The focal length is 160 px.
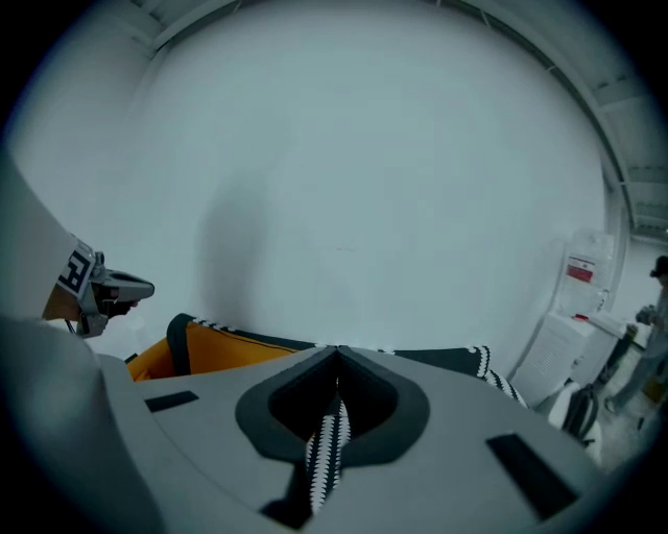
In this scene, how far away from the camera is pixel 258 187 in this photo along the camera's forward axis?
17.20 inches

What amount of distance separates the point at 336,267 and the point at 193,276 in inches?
24.27

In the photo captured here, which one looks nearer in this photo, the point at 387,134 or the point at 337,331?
the point at 387,134

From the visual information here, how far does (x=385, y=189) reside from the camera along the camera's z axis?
1.366ft

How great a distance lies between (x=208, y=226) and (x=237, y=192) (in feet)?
0.596

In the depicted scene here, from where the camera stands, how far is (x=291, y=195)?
0.438m

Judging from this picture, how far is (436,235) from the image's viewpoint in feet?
1.430

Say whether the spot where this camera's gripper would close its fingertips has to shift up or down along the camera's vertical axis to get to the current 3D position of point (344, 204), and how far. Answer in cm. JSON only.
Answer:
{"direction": "up", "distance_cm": 23.8}

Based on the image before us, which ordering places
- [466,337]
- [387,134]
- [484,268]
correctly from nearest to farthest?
[387,134]
[484,268]
[466,337]

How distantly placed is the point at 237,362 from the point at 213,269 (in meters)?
0.357

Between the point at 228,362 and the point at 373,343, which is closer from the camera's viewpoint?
the point at 228,362

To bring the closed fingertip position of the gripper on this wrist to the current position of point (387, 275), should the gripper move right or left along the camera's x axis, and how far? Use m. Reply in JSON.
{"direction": "right", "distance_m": 0.163}

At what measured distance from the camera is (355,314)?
0.518 metres

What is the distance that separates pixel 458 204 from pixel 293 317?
26.40 inches

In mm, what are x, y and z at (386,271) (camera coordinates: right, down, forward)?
(151, 10, 476)

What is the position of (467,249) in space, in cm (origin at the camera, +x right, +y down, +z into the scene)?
(43.1, -6.3, 43.7)

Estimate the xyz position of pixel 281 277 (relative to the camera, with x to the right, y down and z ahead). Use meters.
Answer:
(-0.189, 0.031, 0.504)

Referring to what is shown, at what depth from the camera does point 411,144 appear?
1.225ft

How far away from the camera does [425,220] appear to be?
42.8cm

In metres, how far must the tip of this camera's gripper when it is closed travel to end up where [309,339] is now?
0.505

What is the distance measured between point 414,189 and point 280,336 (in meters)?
0.687

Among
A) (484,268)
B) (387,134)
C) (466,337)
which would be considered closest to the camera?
(387,134)

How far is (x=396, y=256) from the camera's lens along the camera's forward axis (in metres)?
0.462

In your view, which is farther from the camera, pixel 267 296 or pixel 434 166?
pixel 267 296

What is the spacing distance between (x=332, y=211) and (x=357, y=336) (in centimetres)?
43.3

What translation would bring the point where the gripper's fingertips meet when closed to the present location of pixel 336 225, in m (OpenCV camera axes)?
(0.003, -0.179, 0.347)

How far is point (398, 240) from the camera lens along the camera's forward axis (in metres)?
0.450
